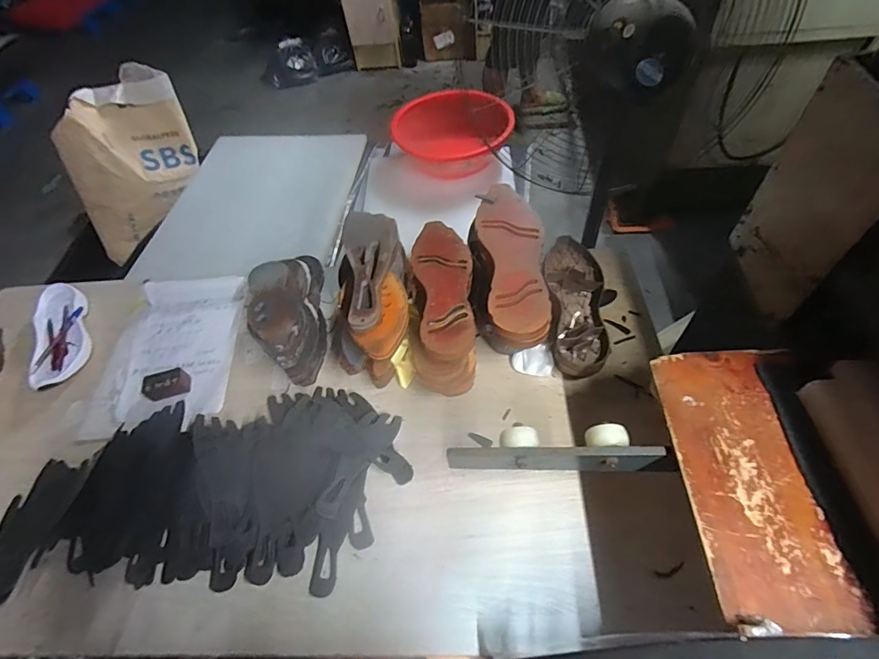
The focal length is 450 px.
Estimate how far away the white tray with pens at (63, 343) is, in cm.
90.7
